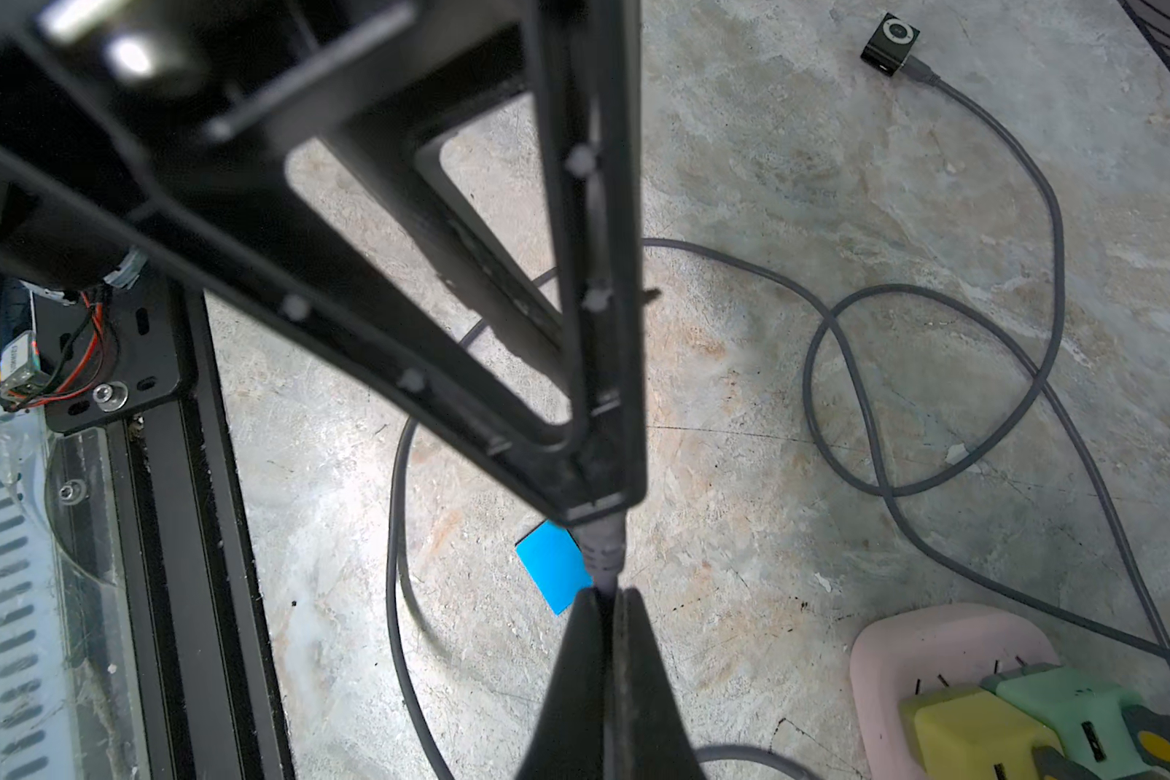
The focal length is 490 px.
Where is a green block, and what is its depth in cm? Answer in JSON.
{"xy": [1074, 702], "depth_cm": 20.4}
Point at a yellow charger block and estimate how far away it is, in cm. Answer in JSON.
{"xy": [976, 738], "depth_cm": 19.9}
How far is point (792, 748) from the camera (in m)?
0.26
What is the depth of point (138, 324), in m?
0.28
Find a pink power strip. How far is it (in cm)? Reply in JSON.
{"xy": [957, 641], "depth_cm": 25.0}
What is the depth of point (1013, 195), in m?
0.36
